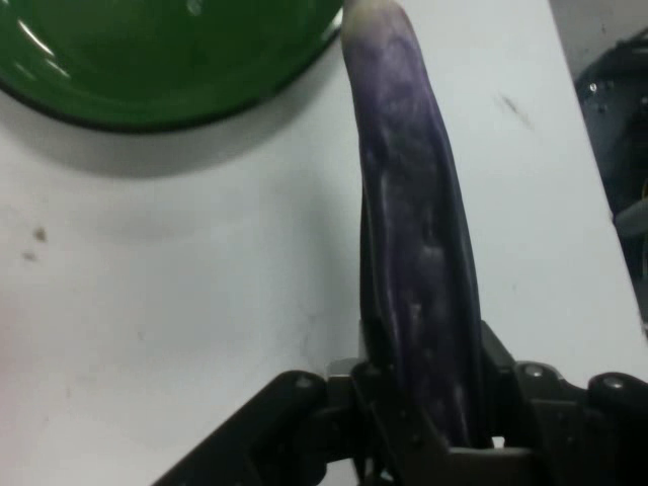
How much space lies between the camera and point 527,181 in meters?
0.305

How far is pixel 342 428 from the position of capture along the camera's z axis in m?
0.133

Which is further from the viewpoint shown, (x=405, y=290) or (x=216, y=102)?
(x=216, y=102)

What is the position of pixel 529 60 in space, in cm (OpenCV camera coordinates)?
(10.5, -9.4, 31.7)

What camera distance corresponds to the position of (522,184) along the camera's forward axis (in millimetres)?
305

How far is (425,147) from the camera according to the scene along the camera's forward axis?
16.9 cm

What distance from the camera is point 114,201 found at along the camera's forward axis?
0.311 m

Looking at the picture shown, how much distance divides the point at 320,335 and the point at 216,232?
73 millimetres

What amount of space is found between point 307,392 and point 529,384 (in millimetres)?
47

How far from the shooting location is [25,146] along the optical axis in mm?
318

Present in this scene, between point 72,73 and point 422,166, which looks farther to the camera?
point 72,73

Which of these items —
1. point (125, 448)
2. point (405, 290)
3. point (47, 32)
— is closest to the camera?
point (405, 290)

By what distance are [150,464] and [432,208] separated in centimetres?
19.8

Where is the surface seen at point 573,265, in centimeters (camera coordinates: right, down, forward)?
(11.9, 1.1, 29.6)

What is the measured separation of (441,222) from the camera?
163 millimetres

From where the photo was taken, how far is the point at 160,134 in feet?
0.958

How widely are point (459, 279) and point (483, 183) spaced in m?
0.158

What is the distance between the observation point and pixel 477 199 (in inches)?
11.96

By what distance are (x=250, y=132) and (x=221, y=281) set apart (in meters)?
0.079

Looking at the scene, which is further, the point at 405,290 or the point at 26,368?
the point at 26,368

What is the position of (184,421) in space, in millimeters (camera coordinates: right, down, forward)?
(-66, 84, 289)

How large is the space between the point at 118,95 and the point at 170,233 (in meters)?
0.075

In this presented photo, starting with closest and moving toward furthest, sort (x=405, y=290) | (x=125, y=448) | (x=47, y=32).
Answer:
(x=405, y=290) → (x=125, y=448) → (x=47, y=32)
